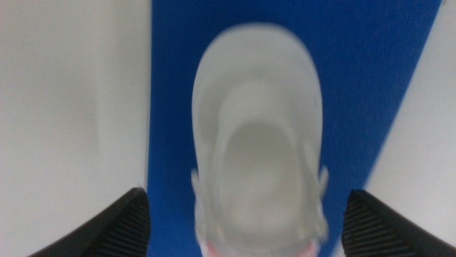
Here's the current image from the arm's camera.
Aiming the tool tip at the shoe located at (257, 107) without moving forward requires 0.2 in to the right and 1.3 in up.
